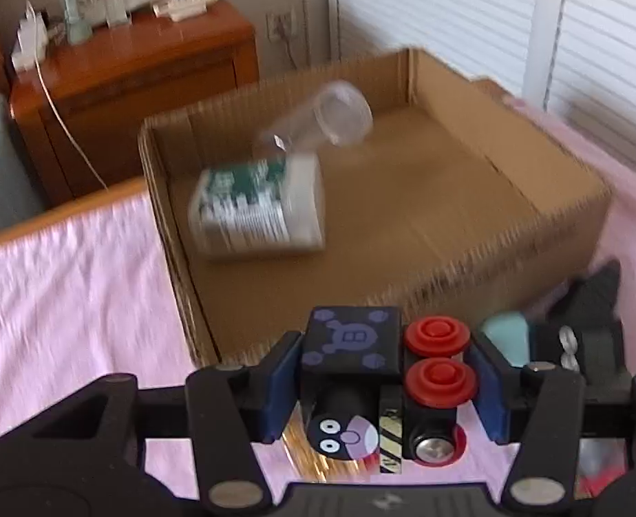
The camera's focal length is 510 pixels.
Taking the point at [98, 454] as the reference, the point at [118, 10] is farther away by 86.9 cm.
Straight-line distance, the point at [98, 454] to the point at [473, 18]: 92.2 cm.
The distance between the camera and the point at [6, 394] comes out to 30.0 cm.
